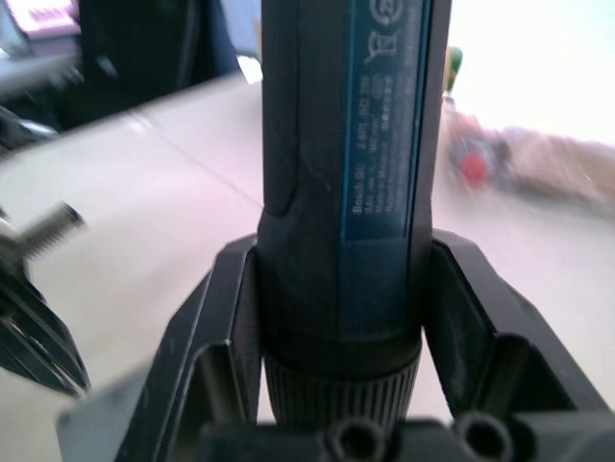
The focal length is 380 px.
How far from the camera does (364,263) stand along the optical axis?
6.8cm

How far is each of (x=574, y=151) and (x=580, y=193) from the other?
0.231ft

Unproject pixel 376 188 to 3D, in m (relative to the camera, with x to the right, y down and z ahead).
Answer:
(0.012, -0.007, 0.064)

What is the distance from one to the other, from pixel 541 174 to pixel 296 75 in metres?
0.479

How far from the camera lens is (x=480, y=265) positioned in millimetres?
68

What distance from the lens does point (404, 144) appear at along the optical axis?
2.49 inches

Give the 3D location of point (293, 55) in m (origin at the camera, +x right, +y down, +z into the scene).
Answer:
(-0.002, -0.029, 0.062)

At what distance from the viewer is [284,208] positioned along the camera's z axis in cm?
7.0

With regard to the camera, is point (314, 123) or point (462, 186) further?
point (462, 186)

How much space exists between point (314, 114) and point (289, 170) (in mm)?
11

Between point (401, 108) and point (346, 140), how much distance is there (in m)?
0.010

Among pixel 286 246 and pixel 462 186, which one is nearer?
pixel 286 246

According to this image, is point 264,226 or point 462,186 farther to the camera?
point 462,186

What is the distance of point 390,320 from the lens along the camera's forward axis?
7.4 centimetres

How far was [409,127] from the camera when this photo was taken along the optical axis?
0.063 meters

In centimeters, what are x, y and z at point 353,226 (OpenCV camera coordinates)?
(0.8, -0.1, 6.6)

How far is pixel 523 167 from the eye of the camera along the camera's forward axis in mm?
458

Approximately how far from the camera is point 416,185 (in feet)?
0.218

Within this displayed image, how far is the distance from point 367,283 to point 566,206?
1.438 feet

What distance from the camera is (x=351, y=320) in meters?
0.072

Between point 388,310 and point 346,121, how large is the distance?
0.036 m
